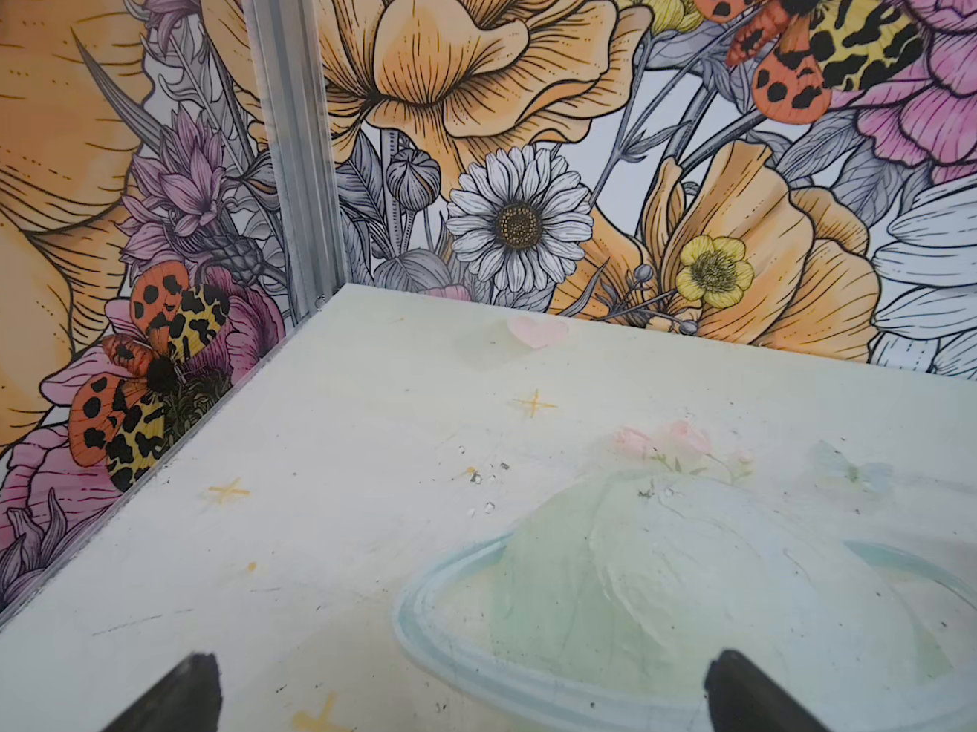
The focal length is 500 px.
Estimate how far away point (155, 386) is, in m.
0.338
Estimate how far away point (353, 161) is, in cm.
44.7
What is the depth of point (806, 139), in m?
0.351
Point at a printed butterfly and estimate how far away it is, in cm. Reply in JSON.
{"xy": [178, 315], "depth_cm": 34.8}
